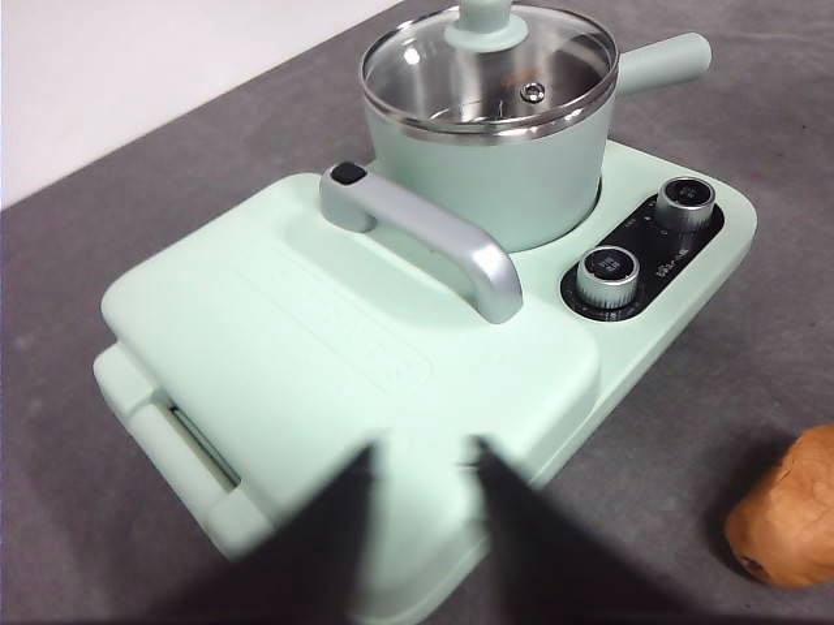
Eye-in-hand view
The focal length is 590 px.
Question: If the potato at pixel (779,527) were removed, would the number of items to the left of the gripper, from the camera's view, go down?
[A] yes [B] no
Answer: [B] no

Question: With a dark bar growing down from the image's top, would the chrome handle at pixel (357,198) stay uncovered longer than the potato at pixel (779,527)?
[A] no [B] yes
Answer: [A] no

Question: Going by the picture, should the potato at pixel (779,527) be shifted right or left to make it less off-centre?
[A] right [B] left
Answer: [B] left

